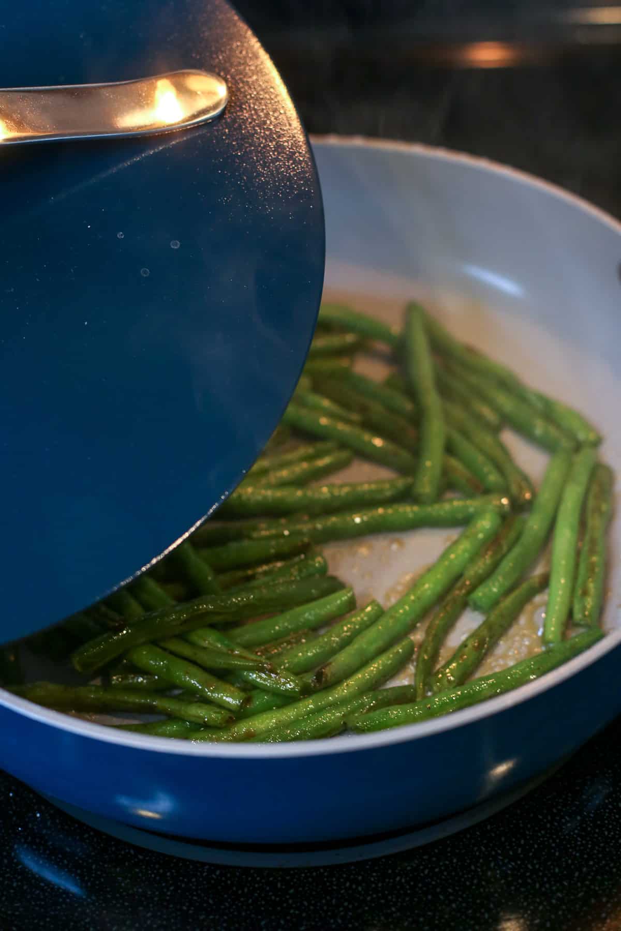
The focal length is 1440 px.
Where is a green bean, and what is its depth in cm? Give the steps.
Position in the image: (364, 522)
Opposite edges: (205, 550), (506, 500)
Apparent span = sqrt((506 - 205)**2 + (550 - 500)**2) = 305 px
Actual span ~ 11.0 cm
Depth = focal length * actual span / apparent span = 1440 * 11.0 / 305 = 51.9 cm
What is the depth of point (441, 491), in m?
0.536
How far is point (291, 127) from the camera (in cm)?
45.0
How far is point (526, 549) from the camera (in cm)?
50.7
